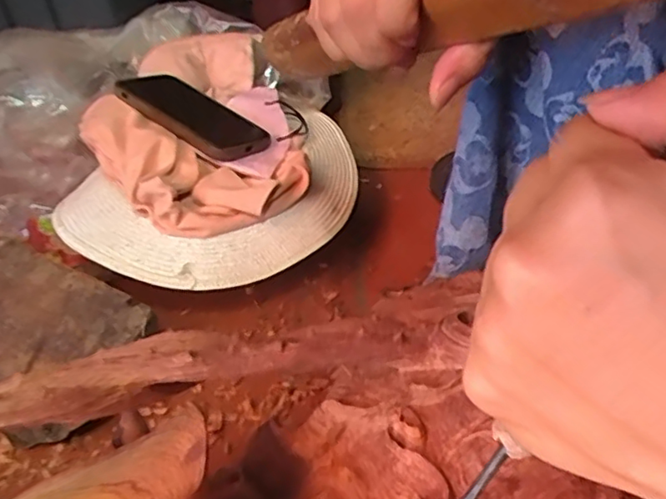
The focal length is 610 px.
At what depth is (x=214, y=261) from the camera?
53.8 centimetres

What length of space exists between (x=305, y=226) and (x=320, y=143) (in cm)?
12.9

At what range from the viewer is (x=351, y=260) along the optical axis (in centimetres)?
64.8

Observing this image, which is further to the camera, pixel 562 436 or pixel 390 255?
pixel 390 255

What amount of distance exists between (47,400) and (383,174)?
0.584 meters

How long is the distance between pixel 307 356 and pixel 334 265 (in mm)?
401

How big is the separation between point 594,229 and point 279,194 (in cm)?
45.1

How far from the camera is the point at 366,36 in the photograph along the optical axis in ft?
0.854

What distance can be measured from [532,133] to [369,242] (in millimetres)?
334

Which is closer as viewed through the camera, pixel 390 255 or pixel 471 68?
pixel 471 68

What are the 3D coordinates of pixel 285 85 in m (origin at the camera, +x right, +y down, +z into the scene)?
(-0.058, -0.197, 0.732)

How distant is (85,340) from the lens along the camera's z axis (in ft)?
1.611

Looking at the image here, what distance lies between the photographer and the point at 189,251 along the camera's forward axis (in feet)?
1.766

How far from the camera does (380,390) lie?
0.250 metres

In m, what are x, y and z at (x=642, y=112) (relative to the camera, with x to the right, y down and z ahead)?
(0.070, -0.031, 0.137)

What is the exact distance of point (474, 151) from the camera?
336 mm

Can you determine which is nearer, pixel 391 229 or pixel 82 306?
pixel 82 306

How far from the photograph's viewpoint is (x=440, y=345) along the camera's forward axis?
255mm

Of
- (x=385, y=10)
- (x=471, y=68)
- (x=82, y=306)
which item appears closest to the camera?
(x=385, y=10)

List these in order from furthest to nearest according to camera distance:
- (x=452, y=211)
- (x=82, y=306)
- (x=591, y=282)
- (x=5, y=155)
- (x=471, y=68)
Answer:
(x=5, y=155), (x=82, y=306), (x=452, y=211), (x=471, y=68), (x=591, y=282)

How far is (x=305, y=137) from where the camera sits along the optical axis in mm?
652

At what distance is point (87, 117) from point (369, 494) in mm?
485

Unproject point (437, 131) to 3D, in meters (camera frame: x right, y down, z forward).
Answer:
(0.139, -0.156, 0.808)
